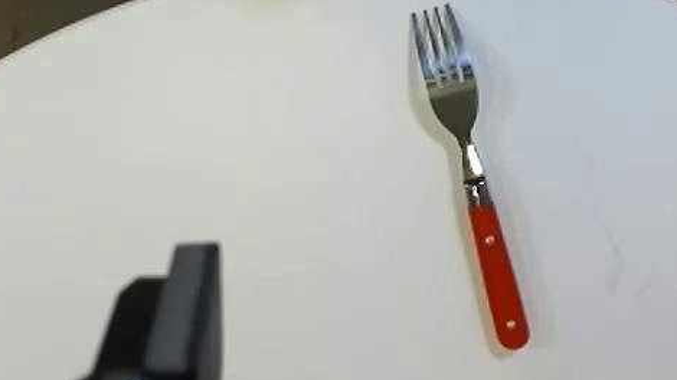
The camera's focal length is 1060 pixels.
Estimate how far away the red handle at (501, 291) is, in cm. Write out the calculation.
True size: about 8.4 cm
Edge pixels: (480, 206), (516, 348)
Size in pixels = sqrt((516 - 480)^2 + (348 - 206)^2) = 146 px
Distance = focal length * true size / size in pixels = 1060 * 8.4 / 146 = 61.0 cm
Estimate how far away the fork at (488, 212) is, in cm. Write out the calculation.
True size: about 19.1 cm
Edge pixels: (430, 8), (525, 343)
Size in pixels = sqrt((525 - 430)^2 + (343 - 8)^2) = 348 px
Distance = focal length * true size / size in pixels = 1060 * 19.1 / 348 = 58.2 cm
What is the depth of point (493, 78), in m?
0.567
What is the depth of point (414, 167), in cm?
57.7
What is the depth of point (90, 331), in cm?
60.8
